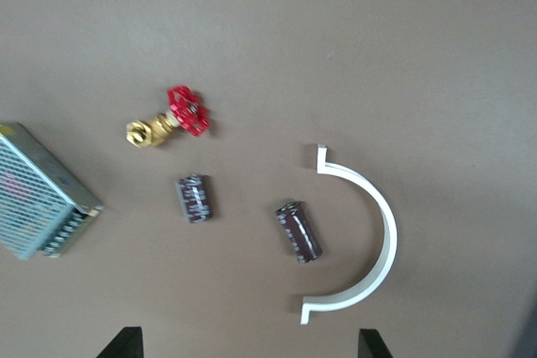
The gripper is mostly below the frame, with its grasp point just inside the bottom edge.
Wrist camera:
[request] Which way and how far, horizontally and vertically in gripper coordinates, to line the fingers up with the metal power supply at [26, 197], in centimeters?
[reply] 25.4 centimeters left, 5.6 centimeters up
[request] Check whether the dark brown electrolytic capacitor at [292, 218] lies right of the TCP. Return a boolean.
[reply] True
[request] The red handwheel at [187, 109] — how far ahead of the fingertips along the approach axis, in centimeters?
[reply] 19.4 centimeters
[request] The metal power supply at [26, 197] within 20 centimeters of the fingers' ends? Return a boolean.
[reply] False
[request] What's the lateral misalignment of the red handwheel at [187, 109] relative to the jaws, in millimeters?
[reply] 71 millimeters left
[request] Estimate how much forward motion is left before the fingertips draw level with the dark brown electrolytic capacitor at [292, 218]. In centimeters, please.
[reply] 22.4 centimeters
